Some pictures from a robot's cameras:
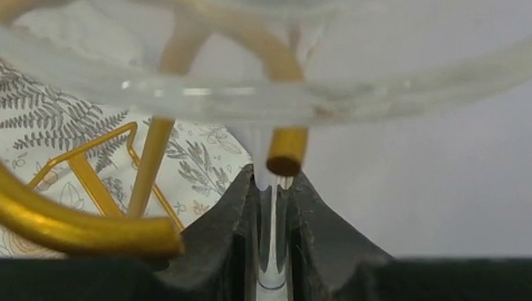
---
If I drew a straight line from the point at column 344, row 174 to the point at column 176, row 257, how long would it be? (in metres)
0.319 metres
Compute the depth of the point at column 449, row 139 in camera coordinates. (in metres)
0.302 metres
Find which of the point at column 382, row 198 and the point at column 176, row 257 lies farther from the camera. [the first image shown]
the point at column 382, row 198
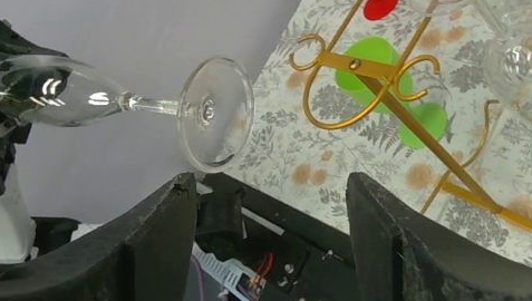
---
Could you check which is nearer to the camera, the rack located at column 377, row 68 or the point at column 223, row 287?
the rack located at column 377, row 68
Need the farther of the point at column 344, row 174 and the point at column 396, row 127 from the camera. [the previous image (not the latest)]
the point at column 344, row 174
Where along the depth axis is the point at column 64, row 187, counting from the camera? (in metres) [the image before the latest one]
0.375 metres
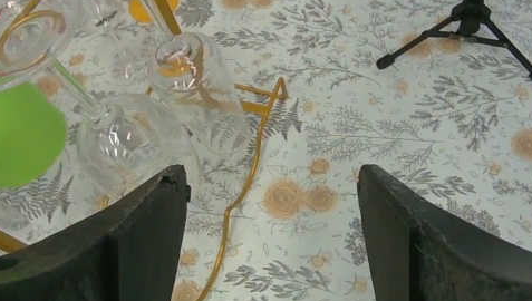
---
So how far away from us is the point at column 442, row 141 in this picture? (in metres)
0.541 metres
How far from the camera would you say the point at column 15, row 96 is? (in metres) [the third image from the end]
0.393 metres
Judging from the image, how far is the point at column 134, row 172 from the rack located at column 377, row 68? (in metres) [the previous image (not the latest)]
0.727 metres
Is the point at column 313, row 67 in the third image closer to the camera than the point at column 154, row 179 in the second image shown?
yes
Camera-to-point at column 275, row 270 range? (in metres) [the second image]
0.754 metres
